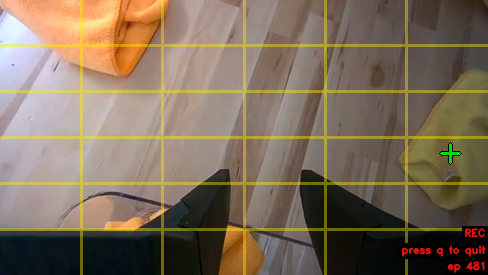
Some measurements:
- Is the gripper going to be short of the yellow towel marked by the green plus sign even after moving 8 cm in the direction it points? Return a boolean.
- True
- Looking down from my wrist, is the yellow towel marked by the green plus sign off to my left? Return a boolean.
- False
